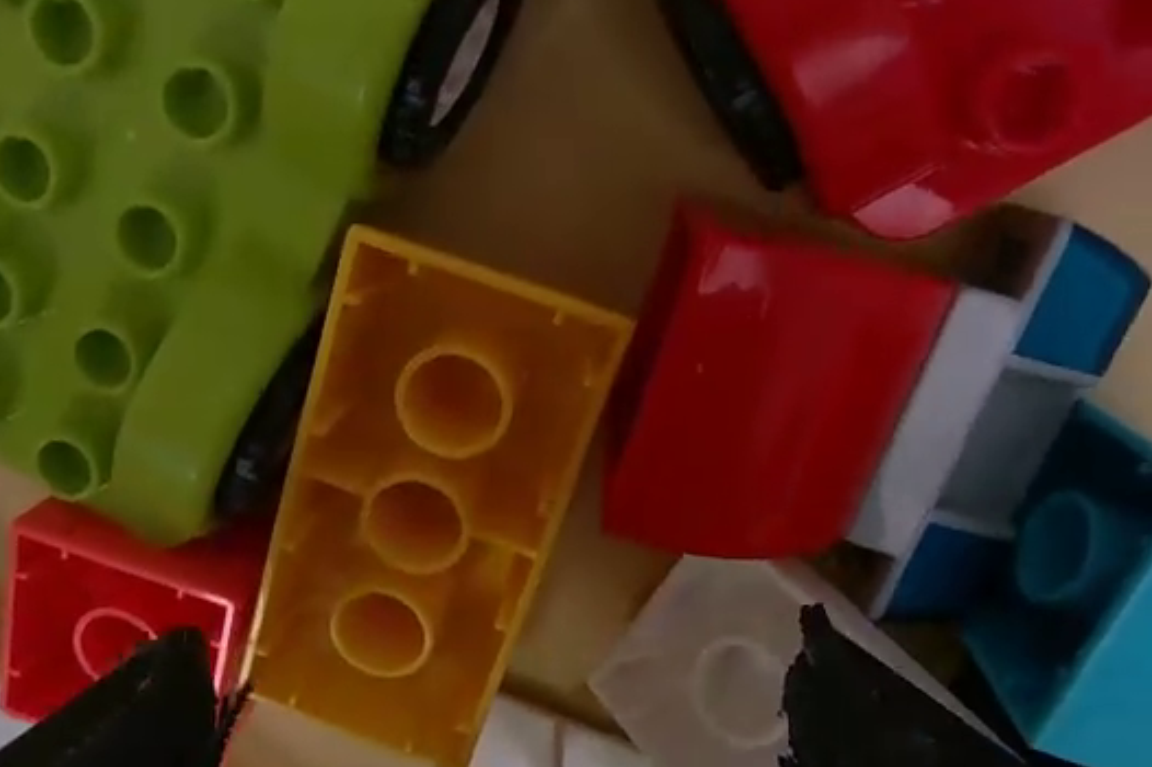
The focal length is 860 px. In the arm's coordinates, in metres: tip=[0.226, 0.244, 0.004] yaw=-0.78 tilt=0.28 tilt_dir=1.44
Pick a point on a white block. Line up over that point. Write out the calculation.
White block: pixel (715, 691)
Spot straight below the gripper: (507, 639)
Gap right in the image ≈ 0.025 m
Gap up in the image ≈ -0.009 m
Image right, in the arm's axes = (cos(yaw), sin(yaw)) = (cos(-0.78), sin(-0.78)) = (0.711, -0.703)
Image up, in the arm's axes = (-sin(yaw), cos(yaw)) = (0.703, 0.711)
Move = gap right × image right + gap up × image up = 0.025 × (0.711, -0.703) + (-0.009) × (0.703, 0.711) = (0.011, -0.024) m
New position = tip + move = (0.226, 0.244) + (0.011, -0.024) = (0.237, 0.220) m
Length of the move = √(0.011² + (-0.024)²) = 0.026 m
Lined up before moving (within 0.02 m)? 0.026 ≥ 0.02, so no
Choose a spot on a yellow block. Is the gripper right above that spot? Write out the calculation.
Yellow block: pixel (419, 520)
Spot straight below the gripper: (507, 639)
Gap right in the image ≈ -0.011 m
Gap up in the image ≈ 0.013 m
Image right, in the arm's axes = (cos(yaw), sin(yaw)) = (cos(-0.78), sin(-0.78)) = (0.711, -0.703)
Image up, in the arm's axes = (-sin(yaw), cos(yaw)) = (0.703, 0.711)
Move = gap right × image right + gap up × image up = -0.011 × (0.711, -0.703) + 0.013 × (0.703, 0.711) = (0.001, 0.017) m
New position = tip + move = (0.226, 0.244) + (0.001, 0.017) = (0.227, 0.261) m
Length of the move = √(0.001² + 0.017²) = 0.017 m
Lined up (within 0.02 m)? 0.017 < 0.02, so yes
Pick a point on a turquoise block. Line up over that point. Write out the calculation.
Turquoise block: pixel (1087, 581)
Spot straight below the gripper: (507, 639)
Gap right in the image ≈ 0.064 m
Gap up in the image ≈ 0.011 m
Image right, in the arm's axes = (cos(yaw), sin(yaw)) = (cos(-0.78), sin(-0.78)) = (0.711, -0.703)
Image up, in the arm's axes = (-sin(yaw), cos(yaw)) = (0.703, 0.711)
Move = gap right × image right + gap up × image up = 0.064 × (0.711, -0.703) + 0.011 × (0.703, 0.711) = (0.053, -0.037) m
New position = tip + move = (0.226, 0.244) + (0.053, -0.037) = (0.279, 0.207) m
Length of the move = √(0.053² + (-0.037)²) = 0.065 m
Lined up before moving (within 0.02 m)? 0.065 ≥ 0.02, so no
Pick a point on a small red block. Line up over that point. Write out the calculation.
Small red block: pixel (125, 619)
Spot straight below the gripper: (507, 639)
Gap right in the image ≈ -0.053 m
Gap up in the image ≈ -0.005 m (measured parallel to the ground, though from here the point appears above the landing spot)
Image right, in the arm's axes = (cos(yaw), sin(yaw)) = (cos(-0.78), sin(-0.78)) = (0.711, -0.703)
Image up, in the arm's axes = (-sin(yaw), cos(yaw)) = (0.703, 0.711)
Move = gap right × image right + gap up × image up = -0.053 × (0.711, -0.703) + (-0.005) × (0.703, 0.711) = (-0.041, 0.034) m
New position = tip + move = (0.226, 0.244) + (-0.041, 0.034) = (0.185, 0.278) m
Length of the move = √((-0.041)² + 0.034²) = 0.053 m
Lined up before moving (within 0.02 m)? 0.053 ≥ 0.02, so no
